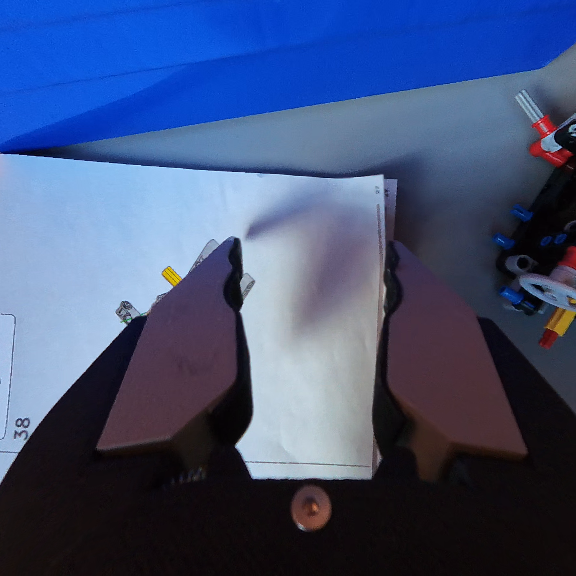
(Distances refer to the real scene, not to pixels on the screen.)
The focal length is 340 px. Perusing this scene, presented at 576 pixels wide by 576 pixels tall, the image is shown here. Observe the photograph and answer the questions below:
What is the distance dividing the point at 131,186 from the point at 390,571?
168mm

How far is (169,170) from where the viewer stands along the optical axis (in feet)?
0.527

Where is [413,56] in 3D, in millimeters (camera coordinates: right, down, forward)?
(51, -93, 126)

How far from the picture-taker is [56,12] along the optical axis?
8.4 cm

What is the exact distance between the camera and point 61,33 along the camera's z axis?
9.2 cm

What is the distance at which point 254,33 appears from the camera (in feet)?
0.331

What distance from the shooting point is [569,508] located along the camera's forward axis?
0.051 m

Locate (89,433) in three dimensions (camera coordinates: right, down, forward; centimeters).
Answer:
(-3.7, 2.7, 6.9)

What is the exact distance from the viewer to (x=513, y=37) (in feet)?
0.396

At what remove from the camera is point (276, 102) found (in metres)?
0.152

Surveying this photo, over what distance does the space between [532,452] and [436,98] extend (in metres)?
0.162

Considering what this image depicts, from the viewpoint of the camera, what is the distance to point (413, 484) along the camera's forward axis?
53mm

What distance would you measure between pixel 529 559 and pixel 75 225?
0.614ft

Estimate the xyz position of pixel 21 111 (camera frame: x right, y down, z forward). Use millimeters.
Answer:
(-97, -66, 130)

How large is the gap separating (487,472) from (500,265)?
0.127 m

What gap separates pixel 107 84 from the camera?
0.119m
